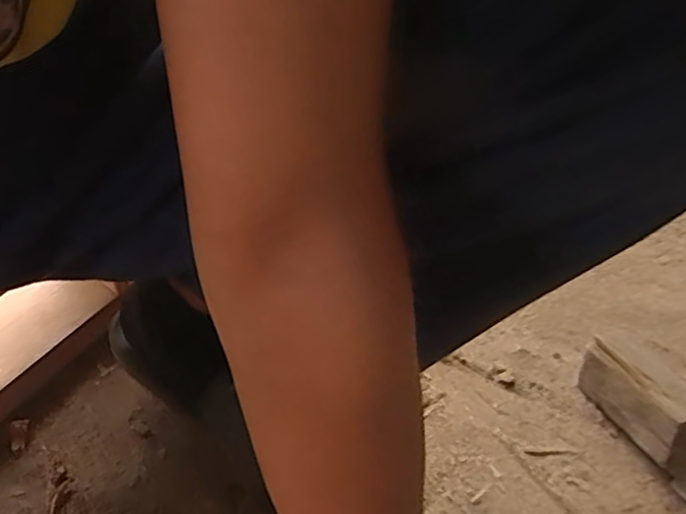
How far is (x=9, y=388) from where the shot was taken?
49.2 centimetres

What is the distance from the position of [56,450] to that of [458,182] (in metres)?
0.413

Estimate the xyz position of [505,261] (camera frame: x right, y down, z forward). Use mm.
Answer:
(67, 1, 281)

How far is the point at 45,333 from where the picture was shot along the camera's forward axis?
531 millimetres

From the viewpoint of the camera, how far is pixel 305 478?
227 millimetres

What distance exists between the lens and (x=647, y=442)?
56.3cm

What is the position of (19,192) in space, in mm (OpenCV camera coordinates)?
(-215, -43, 357)

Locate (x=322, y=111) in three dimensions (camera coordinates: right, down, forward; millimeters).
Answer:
(-7, -40, 163)

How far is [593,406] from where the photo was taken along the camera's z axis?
605mm

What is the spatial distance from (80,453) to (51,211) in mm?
237

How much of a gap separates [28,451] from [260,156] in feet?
1.460

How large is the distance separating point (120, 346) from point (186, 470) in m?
0.119

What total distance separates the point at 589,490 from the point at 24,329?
52.3 centimetres

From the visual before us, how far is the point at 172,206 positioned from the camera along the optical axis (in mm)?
365

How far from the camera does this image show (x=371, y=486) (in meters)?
0.228

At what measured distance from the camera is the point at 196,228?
193 mm

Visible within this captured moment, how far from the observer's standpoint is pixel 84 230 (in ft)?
1.209

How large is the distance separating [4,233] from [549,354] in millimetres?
509
